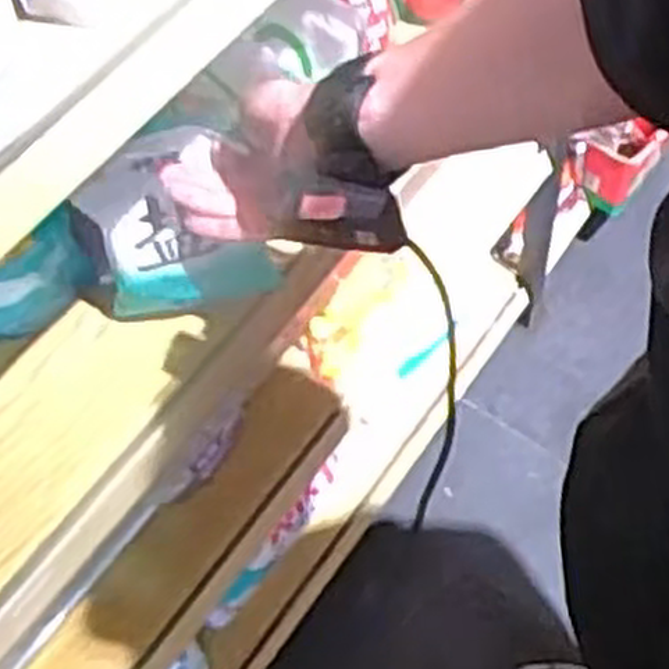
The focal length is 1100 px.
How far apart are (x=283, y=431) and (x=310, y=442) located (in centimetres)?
3.1

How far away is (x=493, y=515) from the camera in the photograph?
1.448m

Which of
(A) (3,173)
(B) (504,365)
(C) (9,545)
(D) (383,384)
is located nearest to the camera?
(A) (3,173)

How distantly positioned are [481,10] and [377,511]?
0.962m

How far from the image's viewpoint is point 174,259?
28.58 inches

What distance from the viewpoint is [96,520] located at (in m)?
0.752

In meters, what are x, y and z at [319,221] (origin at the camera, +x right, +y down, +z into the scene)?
(-0.007, -0.056, 0.545)

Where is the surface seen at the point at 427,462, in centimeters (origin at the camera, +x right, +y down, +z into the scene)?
(12.0, 16.1, 140.9)

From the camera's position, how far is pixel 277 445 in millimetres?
1050

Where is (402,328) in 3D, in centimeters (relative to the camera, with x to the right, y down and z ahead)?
(8.2, -0.7, 131.4)

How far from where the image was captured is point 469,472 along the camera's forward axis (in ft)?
4.778

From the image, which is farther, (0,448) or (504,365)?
(504,365)

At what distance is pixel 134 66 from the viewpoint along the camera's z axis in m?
0.519

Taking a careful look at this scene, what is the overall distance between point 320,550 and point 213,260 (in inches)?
26.53

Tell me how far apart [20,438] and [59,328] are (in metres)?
0.078

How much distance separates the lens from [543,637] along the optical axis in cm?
143.5

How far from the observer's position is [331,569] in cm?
135.8

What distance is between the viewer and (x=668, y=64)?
34.8 centimetres

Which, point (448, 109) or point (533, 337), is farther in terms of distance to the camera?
point (533, 337)

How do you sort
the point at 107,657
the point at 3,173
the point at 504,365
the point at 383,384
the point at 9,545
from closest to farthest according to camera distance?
the point at 3,173 < the point at 9,545 < the point at 107,657 < the point at 383,384 < the point at 504,365

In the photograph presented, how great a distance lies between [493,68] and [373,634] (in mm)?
1043

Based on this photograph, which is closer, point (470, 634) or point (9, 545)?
point (9, 545)

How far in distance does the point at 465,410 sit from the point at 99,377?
77.7 centimetres
